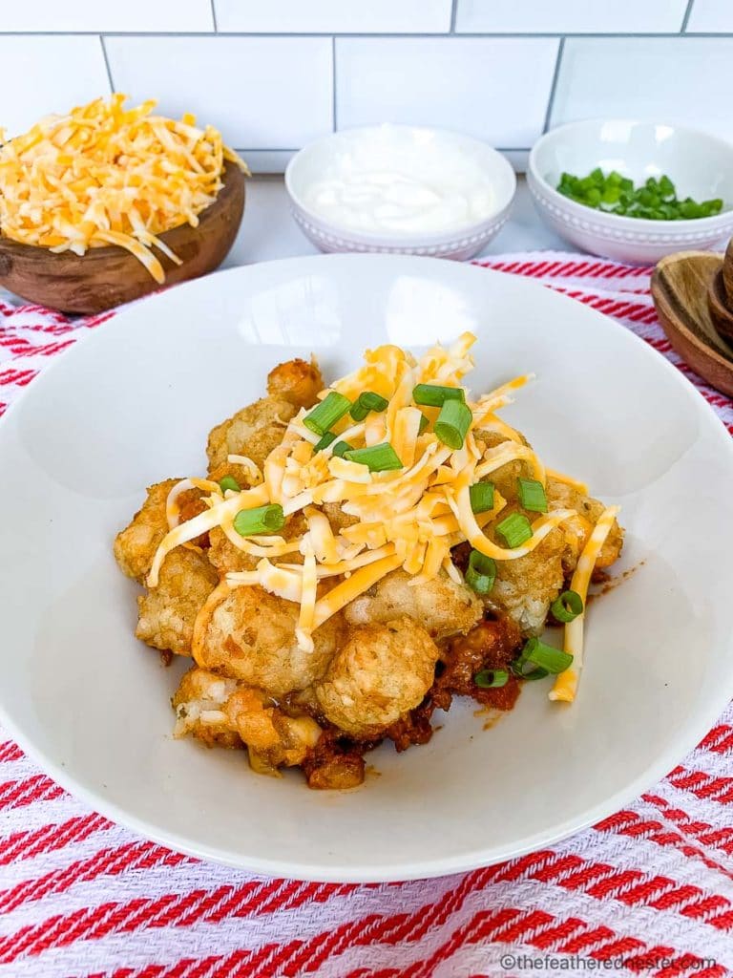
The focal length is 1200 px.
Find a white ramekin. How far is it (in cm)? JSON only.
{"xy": [410, 242], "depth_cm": 51.9}
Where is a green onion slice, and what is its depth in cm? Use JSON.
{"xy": [540, 659], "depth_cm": 39.5}
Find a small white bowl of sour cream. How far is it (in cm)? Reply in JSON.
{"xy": [401, 192], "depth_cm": 57.0}
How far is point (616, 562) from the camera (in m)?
0.42
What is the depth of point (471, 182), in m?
0.58
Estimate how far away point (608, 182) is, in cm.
58.7
